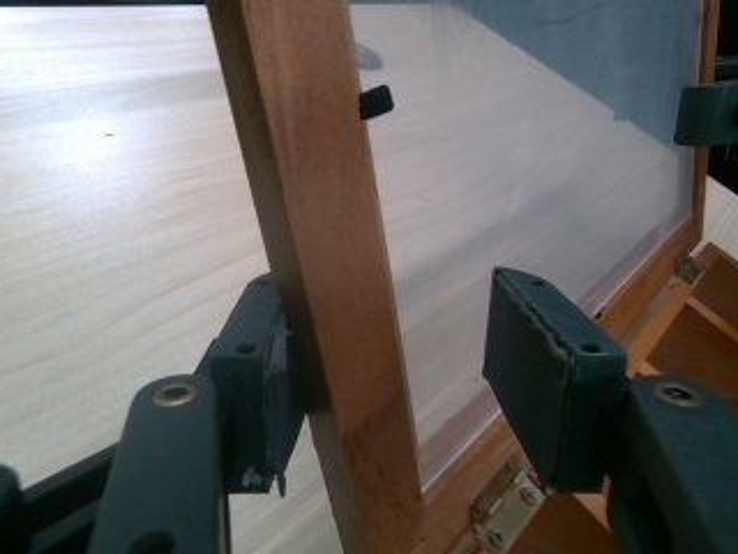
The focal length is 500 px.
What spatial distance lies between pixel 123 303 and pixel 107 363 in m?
0.027

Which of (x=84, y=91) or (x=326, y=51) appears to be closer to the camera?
(x=326, y=51)

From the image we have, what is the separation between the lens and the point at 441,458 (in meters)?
0.106

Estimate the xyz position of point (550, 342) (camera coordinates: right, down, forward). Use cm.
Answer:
(2.6, 1.0, 7.4)

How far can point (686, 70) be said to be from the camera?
24.0cm

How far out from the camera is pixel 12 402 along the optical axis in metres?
0.150

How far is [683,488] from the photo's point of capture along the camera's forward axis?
0.051m

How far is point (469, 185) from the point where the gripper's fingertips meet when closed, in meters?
0.035

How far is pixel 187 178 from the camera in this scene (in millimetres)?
244

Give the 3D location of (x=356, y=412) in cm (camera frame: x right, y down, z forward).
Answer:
(-0.2, 2.2, 8.3)

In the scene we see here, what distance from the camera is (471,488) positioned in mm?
109

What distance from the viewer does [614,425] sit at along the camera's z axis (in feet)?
0.226

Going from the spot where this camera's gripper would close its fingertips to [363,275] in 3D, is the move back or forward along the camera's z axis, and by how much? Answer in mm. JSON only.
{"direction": "back", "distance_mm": 34}

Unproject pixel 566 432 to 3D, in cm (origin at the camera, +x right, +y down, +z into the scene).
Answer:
(2.7, 2.2, 7.0)

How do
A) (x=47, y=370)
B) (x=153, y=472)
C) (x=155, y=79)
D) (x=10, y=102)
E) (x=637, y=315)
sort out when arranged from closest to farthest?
(x=153, y=472), (x=47, y=370), (x=637, y=315), (x=10, y=102), (x=155, y=79)

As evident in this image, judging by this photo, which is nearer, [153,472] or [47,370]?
[153,472]

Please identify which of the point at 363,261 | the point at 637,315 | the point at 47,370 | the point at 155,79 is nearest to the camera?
the point at 363,261

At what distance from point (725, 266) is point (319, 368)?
0.260 metres

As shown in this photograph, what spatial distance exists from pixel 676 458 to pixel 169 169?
242mm

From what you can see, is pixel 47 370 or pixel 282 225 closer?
pixel 282 225

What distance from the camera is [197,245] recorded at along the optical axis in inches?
8.56

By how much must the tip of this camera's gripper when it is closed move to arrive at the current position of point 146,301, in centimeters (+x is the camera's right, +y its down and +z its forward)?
(-9.1, 0.2, 7.7)

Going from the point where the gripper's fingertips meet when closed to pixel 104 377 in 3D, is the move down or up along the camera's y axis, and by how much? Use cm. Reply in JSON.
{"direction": "down", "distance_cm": 2.7}

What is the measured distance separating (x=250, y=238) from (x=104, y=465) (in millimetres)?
175

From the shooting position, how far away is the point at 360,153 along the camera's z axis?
0.253 feet

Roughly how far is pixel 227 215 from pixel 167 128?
2.81 inches
